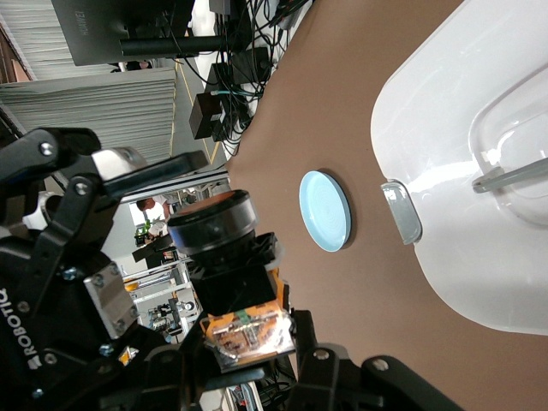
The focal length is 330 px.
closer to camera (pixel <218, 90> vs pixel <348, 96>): pixel <348, 96>
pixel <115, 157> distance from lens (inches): 5.7
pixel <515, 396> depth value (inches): 17.1
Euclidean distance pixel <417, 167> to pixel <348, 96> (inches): 13.3
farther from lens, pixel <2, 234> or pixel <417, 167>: pixel <417, 167>
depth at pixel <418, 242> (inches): 12.4
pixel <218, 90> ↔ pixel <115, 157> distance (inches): 38.5
